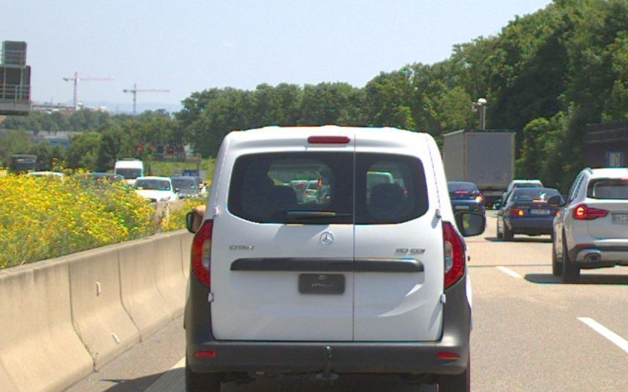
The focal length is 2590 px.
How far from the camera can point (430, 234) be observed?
15.1 metres

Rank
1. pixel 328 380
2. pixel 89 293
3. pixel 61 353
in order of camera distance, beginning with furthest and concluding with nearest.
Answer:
1. pixel 89 293
2. pixel 61 353
3. pixel 328 380

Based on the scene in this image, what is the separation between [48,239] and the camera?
18.2 meters

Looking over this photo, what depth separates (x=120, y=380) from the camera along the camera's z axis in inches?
738

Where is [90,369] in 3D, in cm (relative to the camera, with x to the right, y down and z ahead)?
(-153, 119, 1795)

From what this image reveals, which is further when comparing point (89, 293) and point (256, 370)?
point (89, 293)

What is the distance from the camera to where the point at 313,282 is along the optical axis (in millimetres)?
15110

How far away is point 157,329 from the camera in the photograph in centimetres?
2279

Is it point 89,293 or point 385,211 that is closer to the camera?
point 385,211

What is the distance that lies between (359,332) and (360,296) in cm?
28

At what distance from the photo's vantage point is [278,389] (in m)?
15.4

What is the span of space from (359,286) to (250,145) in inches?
43.5

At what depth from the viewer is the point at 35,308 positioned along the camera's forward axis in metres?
16.5

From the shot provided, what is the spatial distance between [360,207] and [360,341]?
0.78 metres

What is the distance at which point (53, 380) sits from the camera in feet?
54.1

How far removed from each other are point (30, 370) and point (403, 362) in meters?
2.44

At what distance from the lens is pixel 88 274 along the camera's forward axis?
1920cm

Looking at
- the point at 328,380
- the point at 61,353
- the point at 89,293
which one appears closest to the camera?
the point at 328,380

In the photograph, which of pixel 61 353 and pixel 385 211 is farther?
pixel 61 353

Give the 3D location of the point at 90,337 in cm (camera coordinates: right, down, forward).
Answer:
(-161, 101, 1884)

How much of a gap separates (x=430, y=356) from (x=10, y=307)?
2.53 meters

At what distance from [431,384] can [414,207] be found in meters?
1.03

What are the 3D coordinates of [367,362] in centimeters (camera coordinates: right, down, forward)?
(31, 96, 1503)
